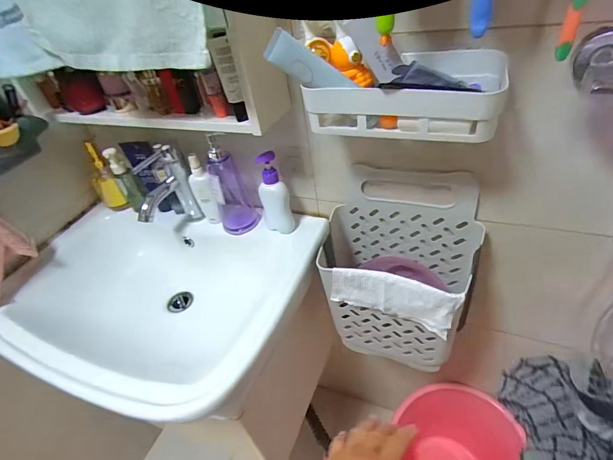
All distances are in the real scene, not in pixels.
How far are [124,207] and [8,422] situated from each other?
57.6cm

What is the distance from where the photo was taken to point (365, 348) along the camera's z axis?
0.723 meters

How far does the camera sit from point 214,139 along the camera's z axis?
61.0 centimetres

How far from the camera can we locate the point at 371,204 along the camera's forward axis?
0.646 meters

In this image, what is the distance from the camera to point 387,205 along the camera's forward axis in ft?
2.082

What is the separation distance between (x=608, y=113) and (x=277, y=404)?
861mm

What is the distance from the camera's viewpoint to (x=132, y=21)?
405 millimetres

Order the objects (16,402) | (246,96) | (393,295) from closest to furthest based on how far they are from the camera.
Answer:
(246,96)
(393,295)
(16,402)

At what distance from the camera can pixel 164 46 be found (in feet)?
1.367

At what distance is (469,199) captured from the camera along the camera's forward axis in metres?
0.560

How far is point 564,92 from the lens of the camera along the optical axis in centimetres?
41.2

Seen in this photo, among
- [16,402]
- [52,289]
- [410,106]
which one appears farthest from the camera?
[16,402]

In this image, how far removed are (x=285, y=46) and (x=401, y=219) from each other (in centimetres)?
36.3

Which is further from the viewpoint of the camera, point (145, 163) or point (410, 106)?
point (145, 163)

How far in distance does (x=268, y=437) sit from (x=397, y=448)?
0.661 m

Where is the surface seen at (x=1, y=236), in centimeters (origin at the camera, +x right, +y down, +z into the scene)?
(-55.7, 1.1, 65.0)

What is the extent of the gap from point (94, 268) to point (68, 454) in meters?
0.628

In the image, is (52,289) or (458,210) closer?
(458,210)

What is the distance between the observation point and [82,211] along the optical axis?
898 mm

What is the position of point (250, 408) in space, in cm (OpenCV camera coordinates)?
(-13.5, 43.3, 85.6)

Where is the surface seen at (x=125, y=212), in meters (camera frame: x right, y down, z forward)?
(-0.433, -0.041, 0.850)

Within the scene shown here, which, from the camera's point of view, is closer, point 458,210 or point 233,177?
point 458,210

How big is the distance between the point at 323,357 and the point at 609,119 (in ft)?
2.686
